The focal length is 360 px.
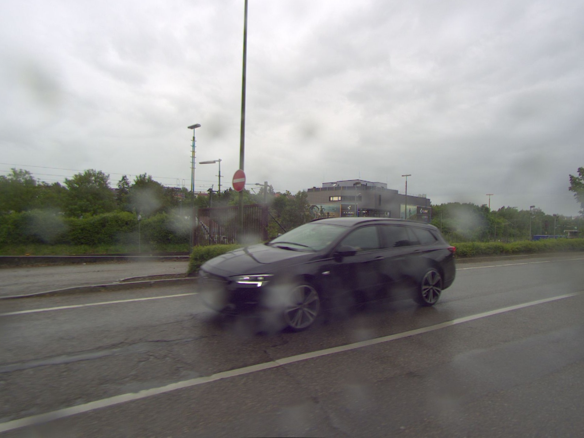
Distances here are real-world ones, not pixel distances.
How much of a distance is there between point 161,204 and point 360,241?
53851 millimetres

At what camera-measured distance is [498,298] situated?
681cm

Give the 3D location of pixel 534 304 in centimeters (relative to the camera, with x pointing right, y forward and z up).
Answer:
(426, 636, -144)

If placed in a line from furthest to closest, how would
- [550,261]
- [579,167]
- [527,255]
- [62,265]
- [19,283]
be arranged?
[579,167] > [527,255] > [550,261] > [62,265] > [19,283]

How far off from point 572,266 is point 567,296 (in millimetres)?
5749

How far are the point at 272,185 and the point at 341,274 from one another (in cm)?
525

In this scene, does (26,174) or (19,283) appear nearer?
(19,283)

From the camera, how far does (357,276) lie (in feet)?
17.7

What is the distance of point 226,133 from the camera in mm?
9987

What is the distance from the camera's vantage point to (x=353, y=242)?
725 cm

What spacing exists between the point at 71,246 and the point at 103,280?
4189 centimetres

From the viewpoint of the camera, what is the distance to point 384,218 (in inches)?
629

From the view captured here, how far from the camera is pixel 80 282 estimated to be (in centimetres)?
749

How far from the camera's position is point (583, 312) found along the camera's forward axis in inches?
236

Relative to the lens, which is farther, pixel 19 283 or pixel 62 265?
pixel 62 265

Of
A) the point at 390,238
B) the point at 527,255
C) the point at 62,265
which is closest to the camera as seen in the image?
the point at 390,238

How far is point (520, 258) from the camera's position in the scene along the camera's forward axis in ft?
44.9

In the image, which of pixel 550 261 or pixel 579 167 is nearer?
pixel 550 261

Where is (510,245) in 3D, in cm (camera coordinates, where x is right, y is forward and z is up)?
(958, 1589, -109)

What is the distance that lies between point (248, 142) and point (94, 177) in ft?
164

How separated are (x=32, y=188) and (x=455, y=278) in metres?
54.2

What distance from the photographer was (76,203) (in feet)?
159

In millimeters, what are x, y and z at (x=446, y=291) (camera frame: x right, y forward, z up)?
(2878, 6714, -1286)
